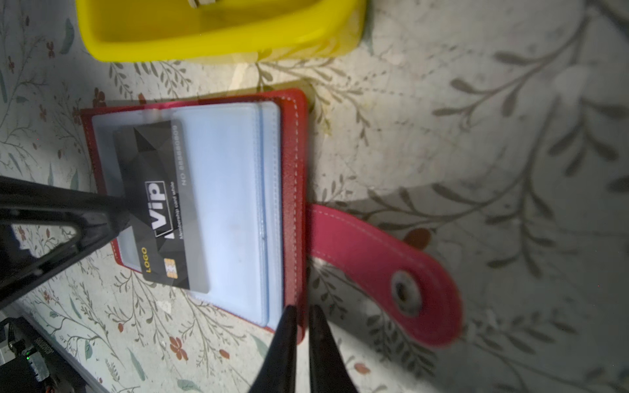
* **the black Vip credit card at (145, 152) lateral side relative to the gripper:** Left
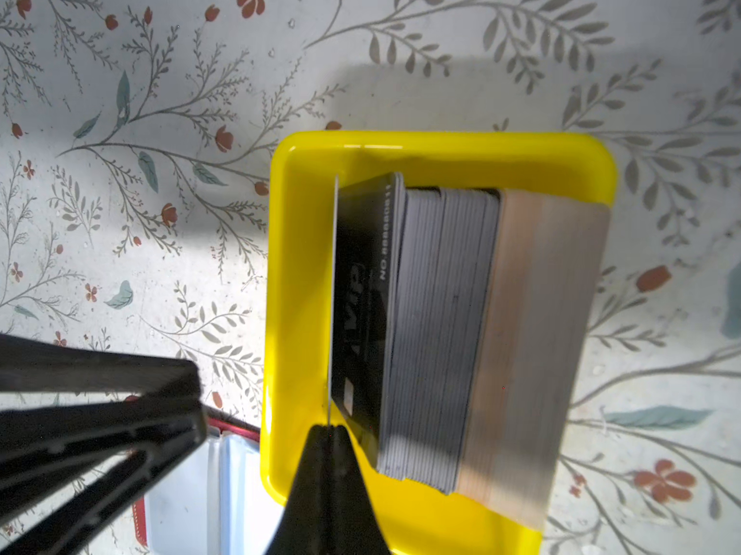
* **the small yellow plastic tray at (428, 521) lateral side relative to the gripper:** Right
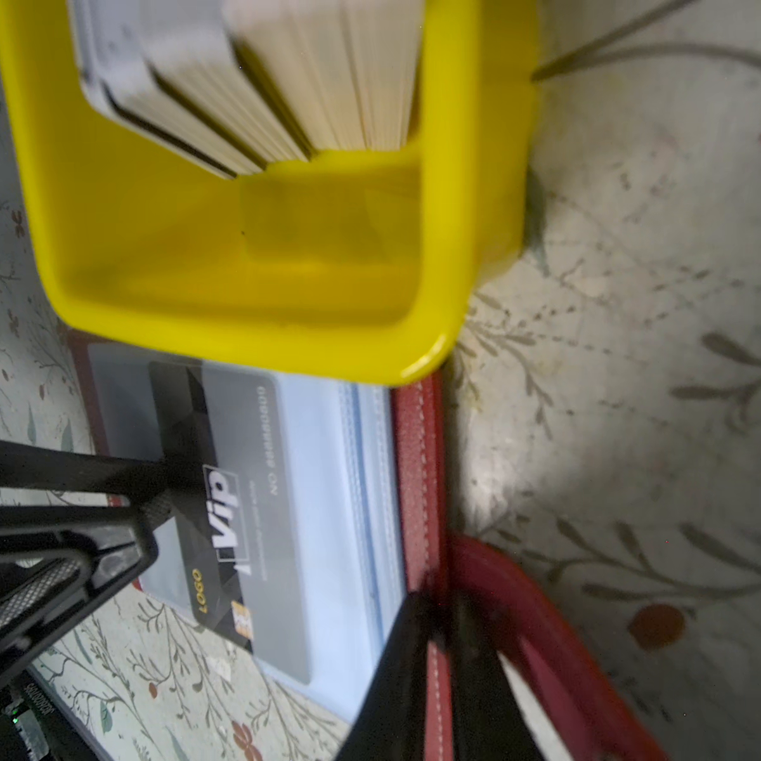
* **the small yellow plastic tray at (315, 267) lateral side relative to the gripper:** Left
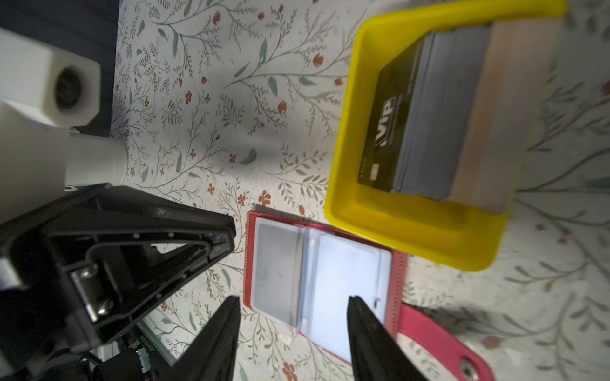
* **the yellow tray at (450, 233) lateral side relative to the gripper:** Right
